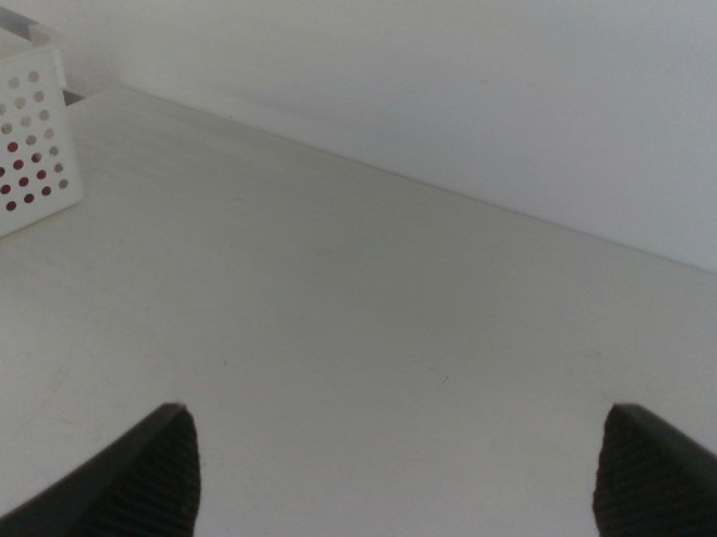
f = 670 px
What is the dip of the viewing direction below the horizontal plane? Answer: 37 deg
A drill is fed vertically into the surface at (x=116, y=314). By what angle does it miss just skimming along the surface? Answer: 90 deg
